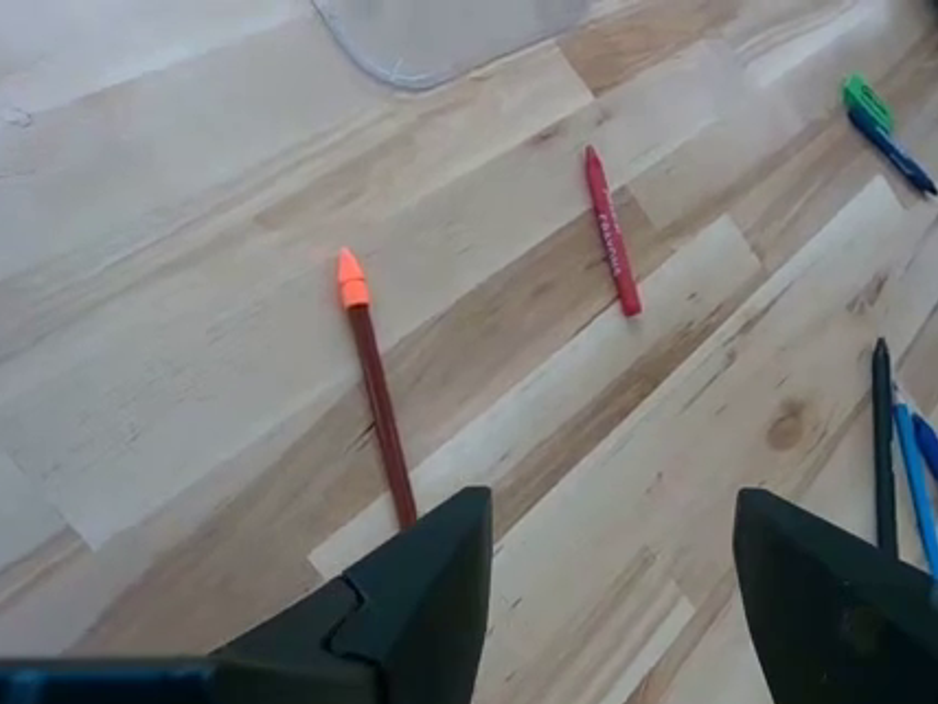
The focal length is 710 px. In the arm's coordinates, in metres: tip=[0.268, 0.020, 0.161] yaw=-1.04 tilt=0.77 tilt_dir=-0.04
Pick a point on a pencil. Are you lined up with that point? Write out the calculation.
Pencil: pixel (375, 384)
Spot straight below the gripper: (365, 572)
Offset right in the image: about -0.002 m
Offset up in the image: about 0.071 m
Image right, in the arm's axes = (cos(yaw), sin(yaw)) = (cos(-1.04), sin(-1.04)) = (0.506, -0.862)
Image up, in the arm's axes = (-sin(yaw), cos(yaw)) = (0.862, 0.506)
Move = offset right * image right + offset up * image up = -0.002 * (0.506, -0.862) + 0.071 * (0.862, 0.506) = (0.060, 0.038) m
Goal = tip + move = (0.268, 0.020) + (0.060, 0.038) = (0.328, 0.058) m
Length of the move = sqrt(0.060^2 + 0.038^2) = 0.071 m
Lined up (within 0.02 m)? 0.071 >= 0.02, so no
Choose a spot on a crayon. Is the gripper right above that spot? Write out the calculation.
Crayon: pixel (610, 226)
Spot straight below the gripper: (365, 572)
Offset right in the image: about 0.105 m
Offset up in the image: about 0.165 m
Image right, in the arm's axes = (cos(yaw), sin(yaw)) = (cos(-1.04), sin(-1.04)) = (0.506, -0.862)
Image up, in the arm's axes = (-sin(yaw), cos(yaw)) = (0.862, 0.506)
Move = offset right * image right + offset up * image up = 0.105 * (0.506, -0.862) + 0.165 * (0.862, 0.506) = (0.195, -0.007) m
Goal = tip + move = (0.268, 0.020) + (0.195, -0.007) = (0.463, 0.013) m
Length of the move = sqrt(0.195^2 + (-0.007)^2) = 0.195 m
Lined up (within 0.02 m)? 0.195 >= 0.02, so no
